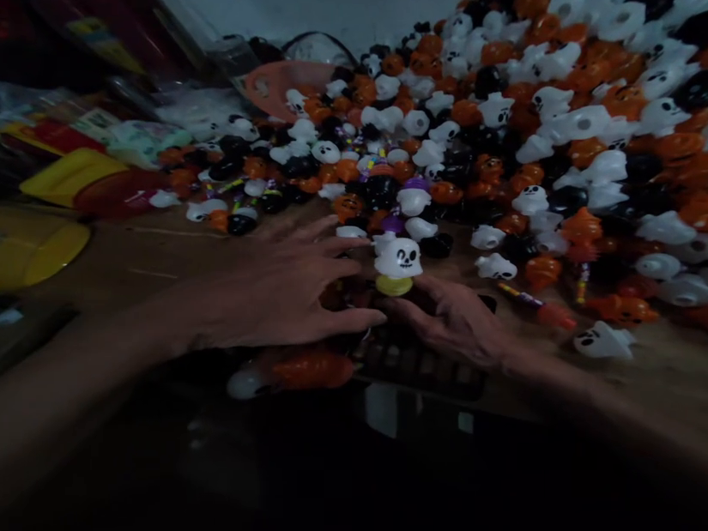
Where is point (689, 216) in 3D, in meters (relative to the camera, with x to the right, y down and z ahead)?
(0.300, -0.058, 0.182)

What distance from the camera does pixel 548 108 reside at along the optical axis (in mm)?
251

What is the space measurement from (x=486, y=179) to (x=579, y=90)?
0.163 meters

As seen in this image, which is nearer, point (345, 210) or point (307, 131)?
point (345, 210)

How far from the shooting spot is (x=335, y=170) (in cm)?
40.3

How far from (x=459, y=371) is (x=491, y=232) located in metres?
0.197

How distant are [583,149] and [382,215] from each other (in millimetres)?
250

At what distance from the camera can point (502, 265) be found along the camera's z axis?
0.260m

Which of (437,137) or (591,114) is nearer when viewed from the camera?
(591,114)

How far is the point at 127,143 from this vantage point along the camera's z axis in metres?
0.659

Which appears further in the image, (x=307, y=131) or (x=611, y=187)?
(x=307, y=131)

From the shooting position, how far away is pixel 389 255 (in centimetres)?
20.7

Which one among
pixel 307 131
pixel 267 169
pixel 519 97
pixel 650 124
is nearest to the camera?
pixel 650 124

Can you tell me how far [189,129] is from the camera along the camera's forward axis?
0.729m

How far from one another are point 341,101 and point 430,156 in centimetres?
28.9

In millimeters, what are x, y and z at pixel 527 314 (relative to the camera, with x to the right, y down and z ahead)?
(173, 66, 245)

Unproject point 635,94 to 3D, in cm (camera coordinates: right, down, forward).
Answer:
(27.0, -22.2, 20.0)

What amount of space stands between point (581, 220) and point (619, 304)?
0.111 metres

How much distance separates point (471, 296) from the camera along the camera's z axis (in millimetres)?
205

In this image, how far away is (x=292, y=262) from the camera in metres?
0.181

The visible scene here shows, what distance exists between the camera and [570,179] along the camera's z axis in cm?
25.2

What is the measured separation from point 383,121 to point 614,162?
29.5cm

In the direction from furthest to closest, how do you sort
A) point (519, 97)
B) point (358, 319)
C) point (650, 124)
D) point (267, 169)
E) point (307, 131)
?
point (267, 169)
point (307, 131)
point (519, 97)
point (650, 124)
point (358, 319)
